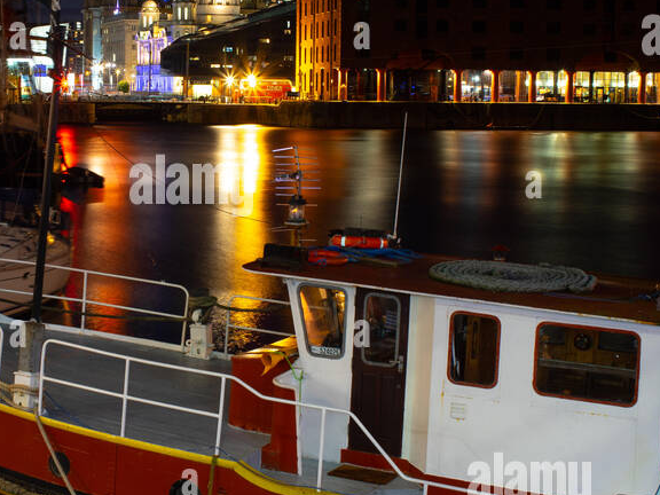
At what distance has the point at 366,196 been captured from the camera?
235 feet

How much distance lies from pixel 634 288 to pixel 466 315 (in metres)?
1.77

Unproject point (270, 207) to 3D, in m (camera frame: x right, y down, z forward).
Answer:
(-3.07, -2.04, 62.17)

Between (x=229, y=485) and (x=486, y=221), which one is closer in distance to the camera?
(x=229, y=485)

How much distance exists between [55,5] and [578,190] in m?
61.1

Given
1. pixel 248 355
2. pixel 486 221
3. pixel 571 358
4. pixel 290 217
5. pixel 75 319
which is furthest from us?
pixel 486 221

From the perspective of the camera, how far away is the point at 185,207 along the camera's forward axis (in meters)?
60.9

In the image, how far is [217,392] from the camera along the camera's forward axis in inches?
520

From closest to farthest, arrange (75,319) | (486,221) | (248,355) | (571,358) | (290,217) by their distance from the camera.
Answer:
(571,358)
(248,355)
(75,319)
(290,217)
(486,221)

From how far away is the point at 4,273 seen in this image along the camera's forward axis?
2649 centimetres

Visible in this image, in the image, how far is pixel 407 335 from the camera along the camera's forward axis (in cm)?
1053

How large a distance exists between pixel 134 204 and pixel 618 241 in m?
23.5

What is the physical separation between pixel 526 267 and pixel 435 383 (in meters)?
1.42

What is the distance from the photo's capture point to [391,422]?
35.3 ft

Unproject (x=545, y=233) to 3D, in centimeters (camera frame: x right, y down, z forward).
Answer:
(975, -66, 5624)

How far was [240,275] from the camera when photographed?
3930 centimetres

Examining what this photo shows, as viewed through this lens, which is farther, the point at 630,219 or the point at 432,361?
the point at 630,219

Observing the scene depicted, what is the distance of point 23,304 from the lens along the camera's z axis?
24.2 m

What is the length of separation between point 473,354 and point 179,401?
379 cm

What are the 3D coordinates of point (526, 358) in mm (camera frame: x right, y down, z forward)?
(1613, 916, 10222)

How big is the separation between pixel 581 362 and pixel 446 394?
3.76ft

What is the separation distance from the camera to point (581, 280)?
1070 centimetres

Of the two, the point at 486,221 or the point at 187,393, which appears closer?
the point at 187,393
